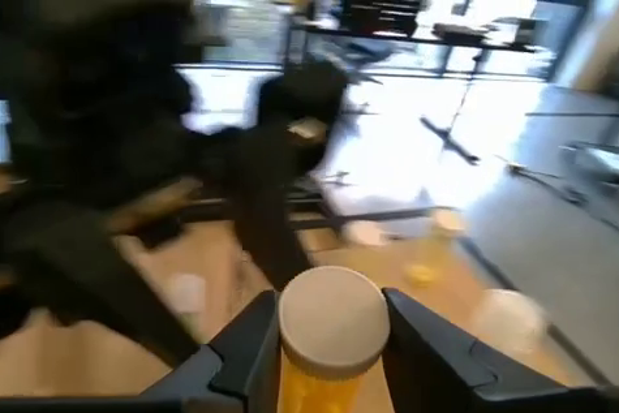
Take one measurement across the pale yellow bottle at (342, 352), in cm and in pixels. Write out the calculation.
True size ≈ 2.1 cm
Endpoints: (283, 353), (381, 352)
Apparent size = sqrt((381 - 283)^2 + (353 - 352)^2) = 98 px
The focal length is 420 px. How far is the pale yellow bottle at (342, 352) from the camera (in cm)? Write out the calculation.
Distance from the camera = focal length * true size / apparent size = 420 * 2.1 / 98 = 9.0 cm
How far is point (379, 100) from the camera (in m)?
3.582
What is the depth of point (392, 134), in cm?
312.4
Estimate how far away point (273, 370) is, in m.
0.083
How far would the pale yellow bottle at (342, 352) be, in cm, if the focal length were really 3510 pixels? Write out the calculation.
Distance from the camera = focal length * true size / apparent size = 3510 * 2.1 / 98 = 75.2 cm
